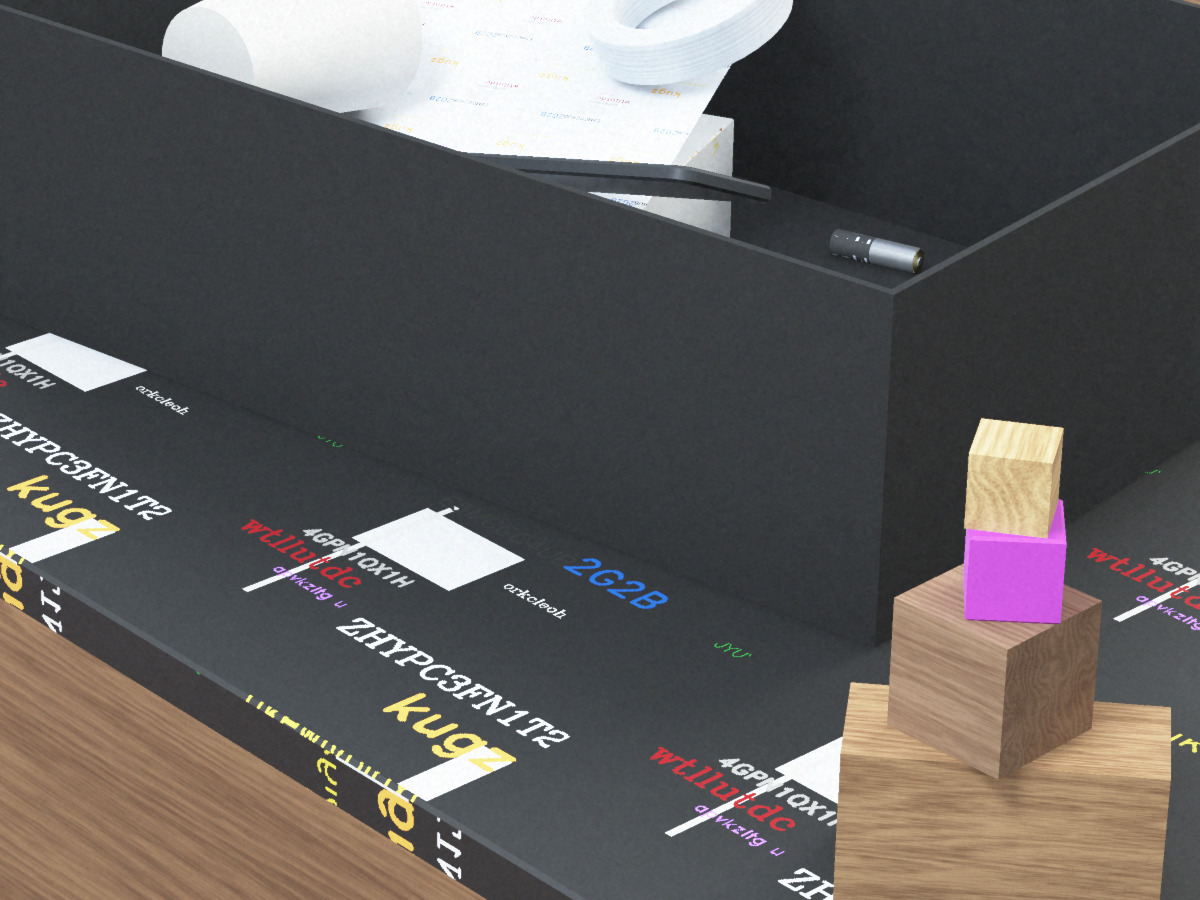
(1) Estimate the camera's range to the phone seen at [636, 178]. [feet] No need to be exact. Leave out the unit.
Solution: 6
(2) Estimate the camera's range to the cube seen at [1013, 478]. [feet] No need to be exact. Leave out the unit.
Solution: 5
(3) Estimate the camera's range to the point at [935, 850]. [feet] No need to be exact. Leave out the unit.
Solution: 5
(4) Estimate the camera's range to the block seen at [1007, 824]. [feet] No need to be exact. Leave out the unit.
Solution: 5
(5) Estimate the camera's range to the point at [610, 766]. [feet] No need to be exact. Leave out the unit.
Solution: 5
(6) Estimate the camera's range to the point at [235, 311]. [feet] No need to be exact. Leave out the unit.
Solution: 6
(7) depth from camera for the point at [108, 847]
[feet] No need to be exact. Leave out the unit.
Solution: 10
